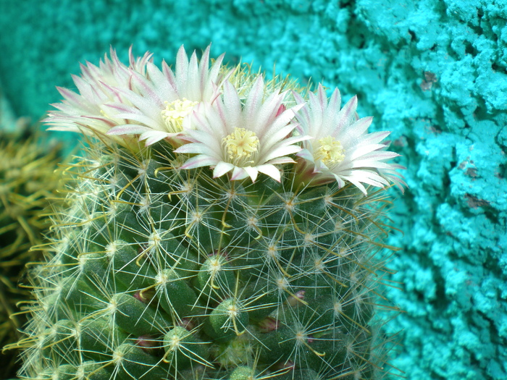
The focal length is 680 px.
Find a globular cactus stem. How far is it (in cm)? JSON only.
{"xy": [211, 234], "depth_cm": 10.3}
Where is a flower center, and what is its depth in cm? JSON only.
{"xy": [177, 114], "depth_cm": 10.4}
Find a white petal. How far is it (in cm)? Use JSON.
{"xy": [128, 129], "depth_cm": 10.1}
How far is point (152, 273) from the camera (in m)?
0.103
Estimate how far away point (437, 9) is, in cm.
12.4
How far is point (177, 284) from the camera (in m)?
0.100
